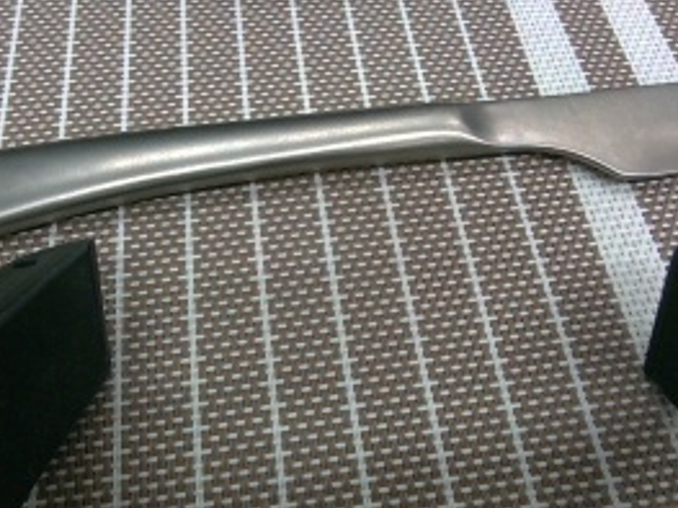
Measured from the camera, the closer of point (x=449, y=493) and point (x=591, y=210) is point (x=449, y=493).
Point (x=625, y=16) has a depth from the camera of 13 cm.
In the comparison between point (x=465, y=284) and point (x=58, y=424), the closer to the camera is point (x=58, y=424).
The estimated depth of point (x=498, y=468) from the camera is 9 cm.
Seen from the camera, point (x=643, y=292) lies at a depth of 10 cm.
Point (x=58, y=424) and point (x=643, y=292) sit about 10 cm from each other.
